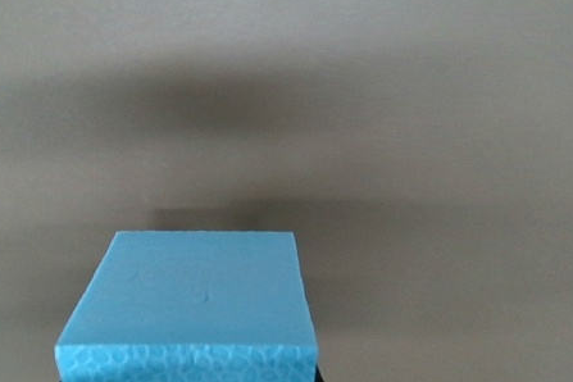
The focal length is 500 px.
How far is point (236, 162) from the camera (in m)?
0.182
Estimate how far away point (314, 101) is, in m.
0.174
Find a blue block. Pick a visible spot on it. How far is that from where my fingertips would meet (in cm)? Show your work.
Where the fingertips would meet: pixel (199, 361), depth ≈ 16.4 cm
Blue block: pixel (189, 350), depth ≈ 11.3 cm
Forward = object depth − fingertip depth = 11.3 − 16.4 = -5.1 cm
Right of the fingertips ≈ 0.1 cm
Down from the fingertips ≈ -2.2 cm
Distance = √(forward² + right² + down²) = √((-5.1)² + 0.1² + (-2.2)²) = 5.6 cm
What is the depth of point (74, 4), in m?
0.165
